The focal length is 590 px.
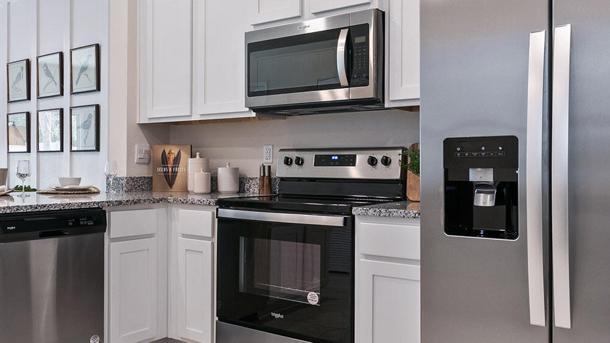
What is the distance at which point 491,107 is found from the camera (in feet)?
6.50

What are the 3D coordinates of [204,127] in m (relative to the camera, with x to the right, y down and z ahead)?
(-0.67, -0.29, 3.84)

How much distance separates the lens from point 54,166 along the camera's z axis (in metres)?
4.96

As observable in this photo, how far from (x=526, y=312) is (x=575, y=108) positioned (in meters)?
0.63

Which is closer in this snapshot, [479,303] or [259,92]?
[479,303]

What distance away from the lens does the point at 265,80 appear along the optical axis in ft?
10.1

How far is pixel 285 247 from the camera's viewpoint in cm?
275

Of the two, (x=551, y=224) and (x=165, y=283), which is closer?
(x=551, y=224)

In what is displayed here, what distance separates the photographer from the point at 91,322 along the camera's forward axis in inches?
110

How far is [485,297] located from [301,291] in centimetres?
94

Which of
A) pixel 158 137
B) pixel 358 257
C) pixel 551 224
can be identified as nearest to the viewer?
pixel 551 224

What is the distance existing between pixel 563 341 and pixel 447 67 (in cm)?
92

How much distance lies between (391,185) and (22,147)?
3.72 meters

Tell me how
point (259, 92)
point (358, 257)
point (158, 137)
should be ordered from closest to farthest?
point (358, 257) < point (259, 92) < point (158, 137)

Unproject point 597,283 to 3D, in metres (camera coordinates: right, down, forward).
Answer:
(0.83, 0.32, 1.83)

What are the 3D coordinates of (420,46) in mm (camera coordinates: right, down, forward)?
(405, -450, 2181)

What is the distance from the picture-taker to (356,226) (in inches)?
100

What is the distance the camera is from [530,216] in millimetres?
1886

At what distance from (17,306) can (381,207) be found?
63.8 inches

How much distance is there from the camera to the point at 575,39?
1.85 meters

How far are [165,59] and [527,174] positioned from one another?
2.36 metres

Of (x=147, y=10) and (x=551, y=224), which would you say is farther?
(x=147, y=10)

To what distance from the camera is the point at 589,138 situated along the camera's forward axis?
1.83 meters
